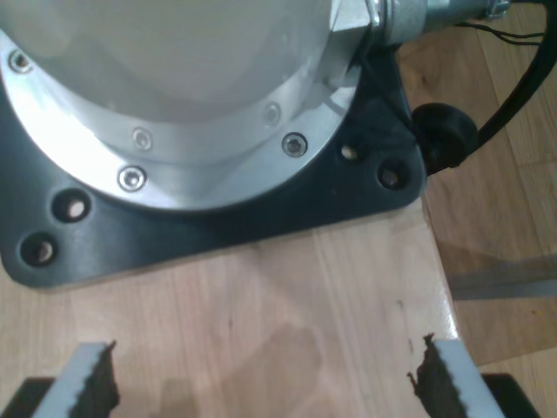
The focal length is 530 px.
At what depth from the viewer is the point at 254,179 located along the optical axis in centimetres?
16.3

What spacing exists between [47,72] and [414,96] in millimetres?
1038

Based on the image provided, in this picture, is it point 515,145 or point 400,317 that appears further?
point 515,145

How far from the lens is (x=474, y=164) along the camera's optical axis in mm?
1022

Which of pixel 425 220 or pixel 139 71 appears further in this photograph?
pixel 425 220

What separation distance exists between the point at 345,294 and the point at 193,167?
0.078m

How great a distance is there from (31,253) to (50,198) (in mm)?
19

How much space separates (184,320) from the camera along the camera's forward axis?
181 mm

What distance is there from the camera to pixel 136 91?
92 mm

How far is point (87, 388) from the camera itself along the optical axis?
0.361 feet

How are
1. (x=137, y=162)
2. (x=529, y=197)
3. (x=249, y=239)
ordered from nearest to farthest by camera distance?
(x=137, y=162) → (x=249, y=239) → (x=529, y=197)

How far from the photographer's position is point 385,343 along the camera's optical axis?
0.607 feet

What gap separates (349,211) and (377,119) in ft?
0.108

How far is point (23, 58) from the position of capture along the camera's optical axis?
0.309 feet

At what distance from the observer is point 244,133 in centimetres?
11.9

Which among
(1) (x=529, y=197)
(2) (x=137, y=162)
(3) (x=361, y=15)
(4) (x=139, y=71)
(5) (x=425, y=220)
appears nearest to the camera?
(4) (x=139, y=71)

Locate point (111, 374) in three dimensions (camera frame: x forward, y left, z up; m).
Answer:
(0.126, 0.040, -0.038)

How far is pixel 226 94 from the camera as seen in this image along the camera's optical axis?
0.096 metres

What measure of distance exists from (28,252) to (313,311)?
97 mm

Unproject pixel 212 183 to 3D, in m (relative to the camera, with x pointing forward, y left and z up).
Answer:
(0.154, 0.019, 0.009)

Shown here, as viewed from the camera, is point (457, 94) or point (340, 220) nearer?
point (340, 220)

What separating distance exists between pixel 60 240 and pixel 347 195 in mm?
98

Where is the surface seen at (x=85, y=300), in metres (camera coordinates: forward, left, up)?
(0.179, 0.065, -0.029)
